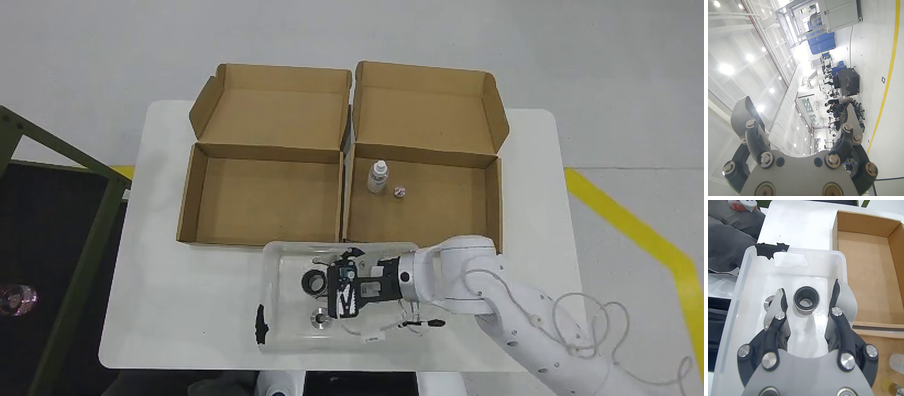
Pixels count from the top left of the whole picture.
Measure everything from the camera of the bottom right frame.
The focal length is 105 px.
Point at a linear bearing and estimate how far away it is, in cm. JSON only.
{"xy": [806, 310], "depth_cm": 19.5}
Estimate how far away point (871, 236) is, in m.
0.358
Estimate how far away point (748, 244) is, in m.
0.400
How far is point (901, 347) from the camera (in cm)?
24.3
